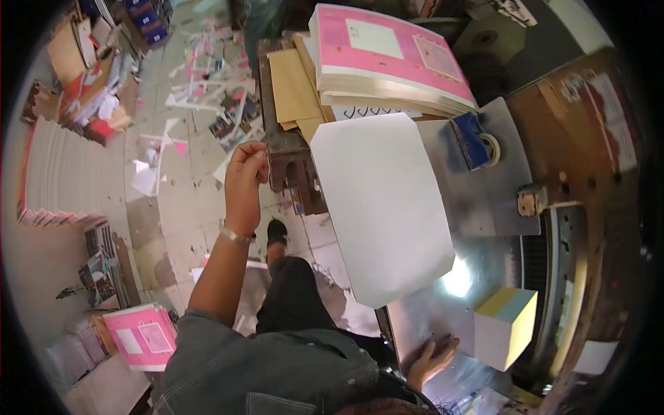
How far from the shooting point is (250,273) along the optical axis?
106.9 cm

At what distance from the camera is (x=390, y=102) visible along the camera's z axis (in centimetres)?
52.2

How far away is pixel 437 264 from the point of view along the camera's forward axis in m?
0.377

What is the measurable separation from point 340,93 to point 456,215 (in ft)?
1.763

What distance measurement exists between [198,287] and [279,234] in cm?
83.2

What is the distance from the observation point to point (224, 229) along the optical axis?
0.308m

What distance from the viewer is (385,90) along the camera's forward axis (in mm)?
488

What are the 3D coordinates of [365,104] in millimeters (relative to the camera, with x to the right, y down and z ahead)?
(103, -273, 510)

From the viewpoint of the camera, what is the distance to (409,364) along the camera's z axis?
15.18 inches

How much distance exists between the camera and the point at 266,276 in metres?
1.080

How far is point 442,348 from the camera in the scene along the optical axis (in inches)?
15.24

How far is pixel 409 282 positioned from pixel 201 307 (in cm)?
37.0

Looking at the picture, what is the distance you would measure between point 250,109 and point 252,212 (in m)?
1.086

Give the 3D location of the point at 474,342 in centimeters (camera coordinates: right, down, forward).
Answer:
(44.5, 40.3, 43.0)

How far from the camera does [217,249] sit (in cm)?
30.6

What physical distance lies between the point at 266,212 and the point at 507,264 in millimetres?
1193

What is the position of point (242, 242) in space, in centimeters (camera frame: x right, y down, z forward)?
(-13.1, 5.4, 31.5)

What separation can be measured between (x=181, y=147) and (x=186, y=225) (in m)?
0.454
